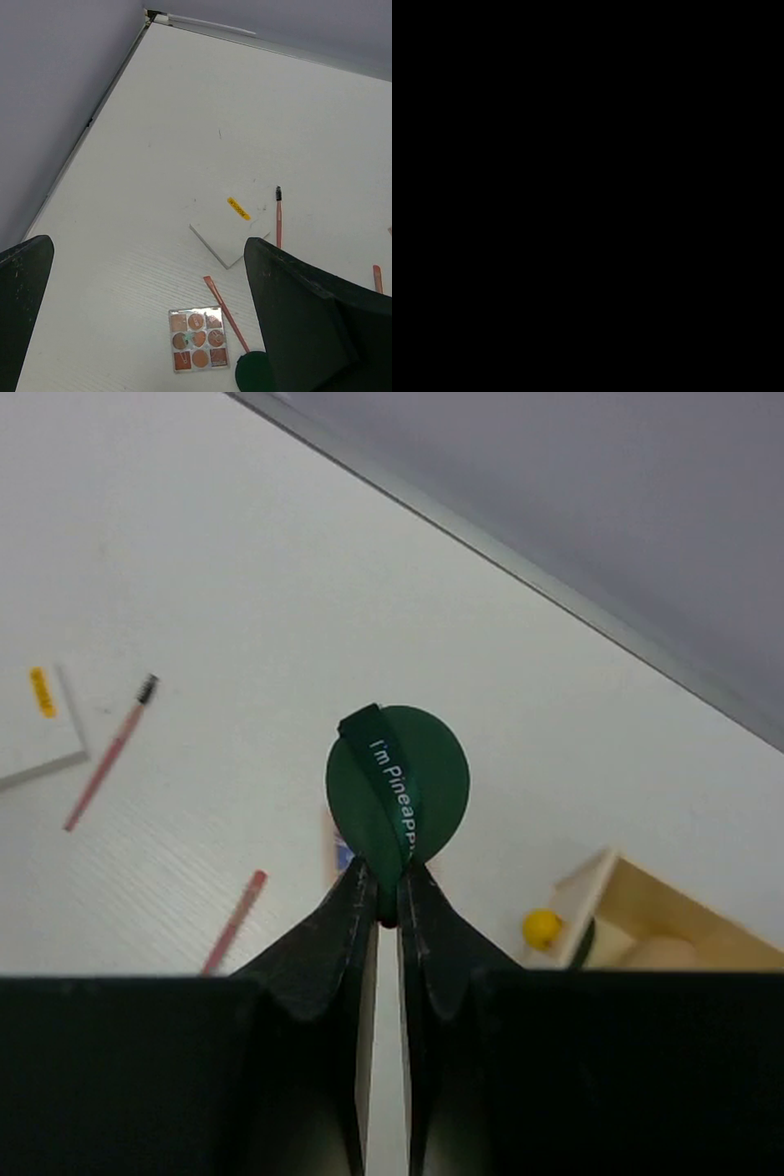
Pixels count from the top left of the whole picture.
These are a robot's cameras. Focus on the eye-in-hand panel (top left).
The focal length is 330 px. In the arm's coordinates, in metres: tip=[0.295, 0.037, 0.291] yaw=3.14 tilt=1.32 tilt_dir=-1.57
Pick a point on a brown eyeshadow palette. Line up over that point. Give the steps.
Brown eyeshadow palette: pixel (198, 340)
Going straight down, the gripper lands at: (165, 314)
Gap right in the picture ≈ 0.039 m
Gap up in the picture ≈ -0.029 m
Picture right, in the arm's axes = (cos(yaw), sin(yaw)) = (cos(3.14), sin(3.14)) = (-1.000, 0.002)
Picture up, in the arm's axes = (-sin(yaw), cos(yaw)) = (-0.002, -1.000)
Move = gap right · picture right + gap up · picture up = 0.039 · (-1.000, 0.002) + (-0.029) · (-0.002, -1.000) = (-0.039, 0.029) m
New position = tip + move = (0.295, 0.037) + (-0.039, 0.029) = (0.256, 0.066) m
Length of the move = √((-0.039)² + 0.029²) = 0.049 m
Lined up already (within 0.02 m)? 0.049 ≥ 0.02, so no
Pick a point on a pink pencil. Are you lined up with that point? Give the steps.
Pink pencil: pixel (226, 314)
Going straight down, the gripper lands at: (165, 314)
Gap right in the picture ≈ 0.074 m
Gap up in the picture ≈ -0.001 m
Picture right, in the arm's axes = (cos(yaw), sin(yaw)) = (cos(3.14), sin(3.14)) = (-1.000, 0.002)
Picture up, in the arm's axes = (-sin(yaw), cos(yaw)) = (-0.002, -1.000)
Move = gap right · picture right + gap up · picture up = 0.074 · (-1.000, 0.002) + (-0.001) · (-0.002, -1.000) = (-0.074, 0.001) m
New position = tip + move = (0.295, 0.037) + (-0.074, 0.001) = (0.221, 0.038) m
Length of the move = √((-0.074)² + 0.001²) = 0.074 m
Lined up (within 0.02 m)? 0.074 ≥ 0.02, so no
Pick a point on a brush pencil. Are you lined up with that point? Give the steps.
Brush pencil: pixel (278, 218)
Going straight down, the gripper lands at: (165, 314)
Gap right in the picture ≈ 0.153 m
Gap up in the picture ≈ 0.121 m
Picture right, in the arm's axes = (cos(yaw), sin(yaw)) = (cos(3.14), sin(3.14)) = (-1.000, 0.002)
Picture up, in the arm's axes = (-sin(yaw), cos(yaw)) = (-0.002, -1.000)
Move = gap right · picture right + gap up · picture up = 0.153 · (-1.000, 0.002) + 0.121 · (-0.002, -1.000) = (-0.153, -0.121) m
New position = tip + move = (0.295, 0.037) + (-0.153, -0.121) = (0.142, -0.084) m
Length of the move = √((-0.153)² + (-0.121)²) = 0.195 m
Lined up (within 0.02 m)? 0.195 ≥ 0.02, so no
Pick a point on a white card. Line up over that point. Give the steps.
White card: pixel (236, 231)
Going straight down, the gripper lands at: (165, 314)
Gap right in the picture ≈ 0.093 m
Gap up in the picture ≈ 0.102 m
Picture right, in the arm's axes = (cos(yaw), sin(yaw)) = (cos(3.14), sin(3.14)) = (-1.000, 0.002)
Picture up, in the arm's axes = (-sin(yaw), cos(yaw)) = (-0.002, -1.000)
Move = gap right · picture right + gap up · picture up = 0.093 · (-1.000, 0.002) + 0.102 · (-0.002, -1.000) = (-0.093, -0.102) m
New position = tip + move = (0.295, 0.037) + (-0.093, -0.102) = (0.202, -0.065) m
Length of the move = √((-0.093)² + (-0.102)²) = 0.138 m
Lined up already (within 0.02 m)? 0.138 ≥ 0.02, so no
